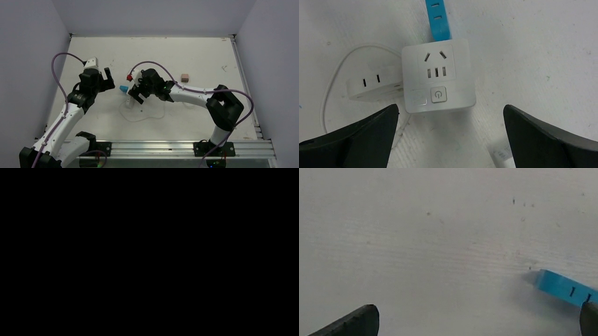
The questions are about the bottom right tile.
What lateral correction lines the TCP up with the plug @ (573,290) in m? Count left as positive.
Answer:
-0.062
